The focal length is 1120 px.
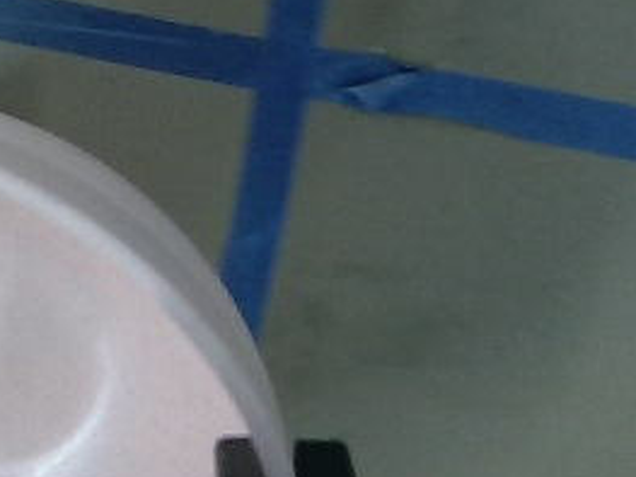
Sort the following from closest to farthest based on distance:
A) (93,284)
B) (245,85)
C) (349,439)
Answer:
(93,284), (245,85), (349,439)

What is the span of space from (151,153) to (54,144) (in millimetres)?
39

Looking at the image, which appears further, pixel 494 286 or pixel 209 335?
pixel 494 286

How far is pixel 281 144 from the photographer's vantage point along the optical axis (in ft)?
0.692

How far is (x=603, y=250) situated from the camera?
0.714 feet

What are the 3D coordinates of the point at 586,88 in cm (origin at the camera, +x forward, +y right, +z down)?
(20.6, 4.8, -2.7)

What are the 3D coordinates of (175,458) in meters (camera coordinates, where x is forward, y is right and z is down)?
(0.188, -0.024, 0.036)

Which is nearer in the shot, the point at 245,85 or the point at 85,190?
the point at 85,190

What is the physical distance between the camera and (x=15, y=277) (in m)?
0.188

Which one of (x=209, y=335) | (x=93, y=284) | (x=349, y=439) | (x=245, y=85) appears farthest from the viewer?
(x=349, y=439)

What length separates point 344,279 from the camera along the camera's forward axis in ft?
0.724

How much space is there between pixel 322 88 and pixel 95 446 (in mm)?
76

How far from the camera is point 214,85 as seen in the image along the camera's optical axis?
0.207m

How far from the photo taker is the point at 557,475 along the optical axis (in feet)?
0.771

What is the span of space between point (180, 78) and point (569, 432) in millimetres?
103

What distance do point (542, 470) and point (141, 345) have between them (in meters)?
0.091

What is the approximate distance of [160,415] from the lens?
0.620 feet

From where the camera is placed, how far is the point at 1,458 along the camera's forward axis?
201 millimetres

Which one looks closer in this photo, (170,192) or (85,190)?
(85,190)

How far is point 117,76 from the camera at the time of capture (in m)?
0.207

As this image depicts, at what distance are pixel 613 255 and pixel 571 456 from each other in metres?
0.043

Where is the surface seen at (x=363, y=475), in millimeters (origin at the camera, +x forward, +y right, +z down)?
(236, 9, 47)

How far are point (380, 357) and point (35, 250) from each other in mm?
75
